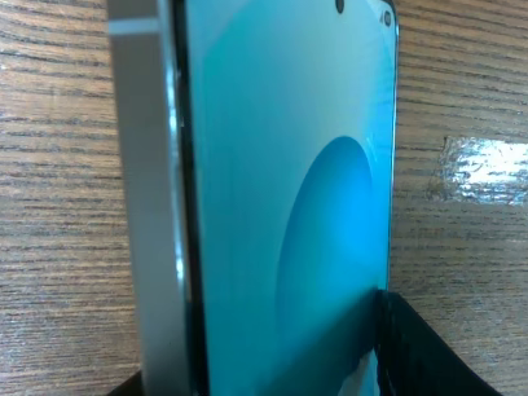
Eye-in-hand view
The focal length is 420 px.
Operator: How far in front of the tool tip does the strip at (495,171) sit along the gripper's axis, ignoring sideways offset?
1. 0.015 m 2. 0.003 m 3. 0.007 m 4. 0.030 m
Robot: 4.
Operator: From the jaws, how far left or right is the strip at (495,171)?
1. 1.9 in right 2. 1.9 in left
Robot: 1.
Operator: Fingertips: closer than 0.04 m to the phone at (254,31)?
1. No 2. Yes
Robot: 1.
